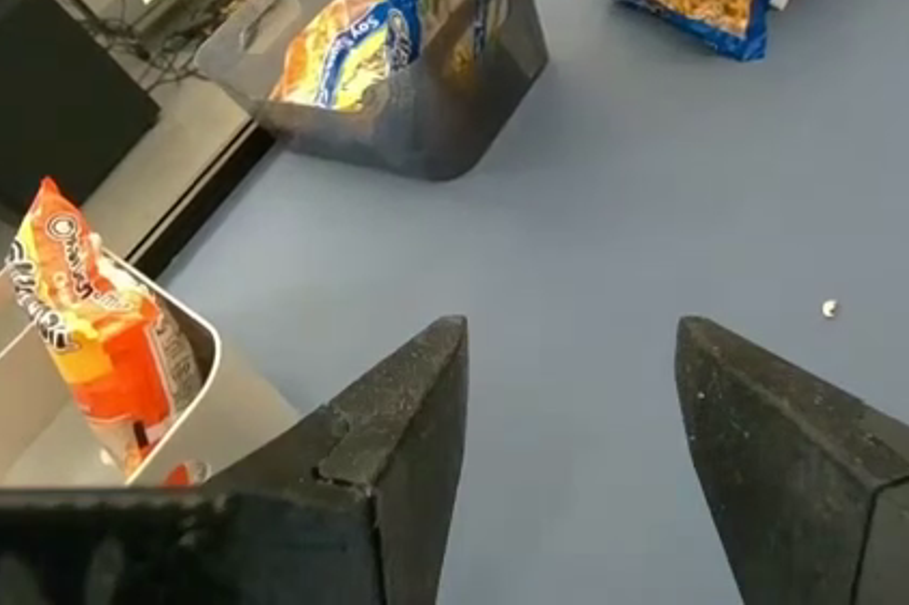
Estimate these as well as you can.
How far ahead along the tool axis is the blue-and-yellow noodle packet near [362, 37] from the TCP? Answer in centimetres.
Looks like 38.0 centimeters.
What's the lateral misalignment of the blue-and-yellow noodle packet near [362, 37] relative to the jaws? Answer in centimetres.
Maybe 10.9 centimeters to the left.
Is the blue-and-yellow noodle packet near [362, 37] higher or lower than the gripper's aim point in the wrist camera, and by what distance? Answer in centimetres.
Approximately 1.4 centimeters up.
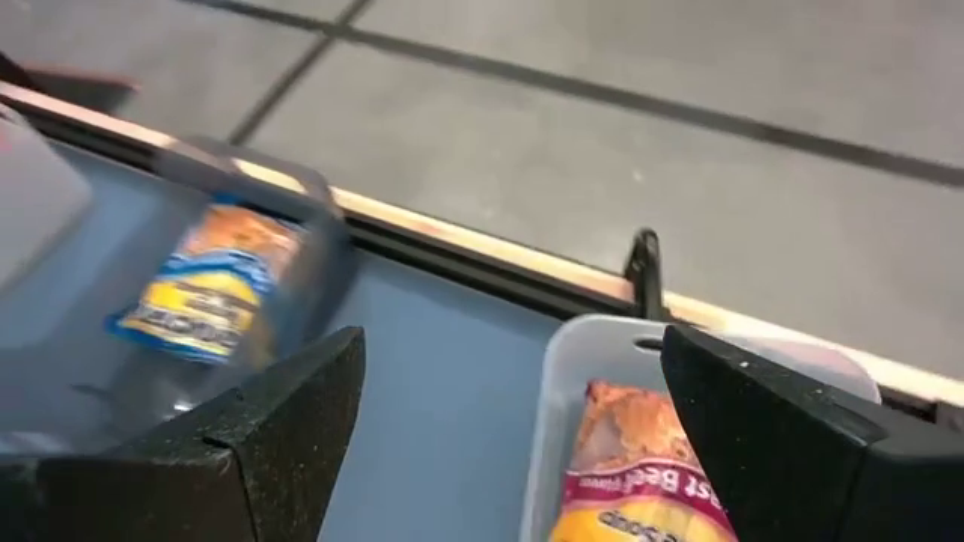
How far ahead along the tool axis is the blue-and-yellow noodle packet near [213, 285] from the TCP? Answer in centimetres.
Looks like 19.7 centimeters.
What's the lateral misalignment of the yellow-red Maruchan packet near [637, 491] relative to the jaws? Answer in centimetres.
Maybe 5.9 centimeters to the right.
Is the yellow-red Maruchan packet near [637, 491] higher or lower than the gripper's aim point in the wrist camera, and by what distance? Answer in centimetres.
Approximately 11.0 centimeters down.
